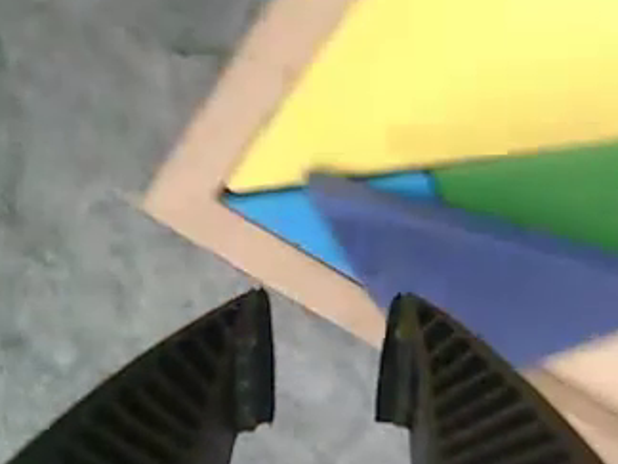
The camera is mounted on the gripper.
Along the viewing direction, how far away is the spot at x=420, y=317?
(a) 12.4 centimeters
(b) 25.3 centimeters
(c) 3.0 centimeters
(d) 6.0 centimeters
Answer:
(a) 12.4 centimeters
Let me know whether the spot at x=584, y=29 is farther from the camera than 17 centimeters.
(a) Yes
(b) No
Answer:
(b) No
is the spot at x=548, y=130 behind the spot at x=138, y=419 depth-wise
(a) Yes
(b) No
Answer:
(a) Yes
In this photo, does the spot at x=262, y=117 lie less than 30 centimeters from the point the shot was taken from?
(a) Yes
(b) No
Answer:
(a) Yes
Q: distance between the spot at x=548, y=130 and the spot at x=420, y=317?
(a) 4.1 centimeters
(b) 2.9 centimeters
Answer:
(a) 4.1 centimeters
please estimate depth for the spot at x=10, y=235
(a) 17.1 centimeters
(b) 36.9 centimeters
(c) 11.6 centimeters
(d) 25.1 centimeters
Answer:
(a) 17.1 centimeters
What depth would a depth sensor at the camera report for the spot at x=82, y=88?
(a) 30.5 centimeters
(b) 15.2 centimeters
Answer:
(b) 15.2 centimeters
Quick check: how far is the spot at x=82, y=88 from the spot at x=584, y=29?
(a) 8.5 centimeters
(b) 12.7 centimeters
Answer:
(a) 8.5 centimeters
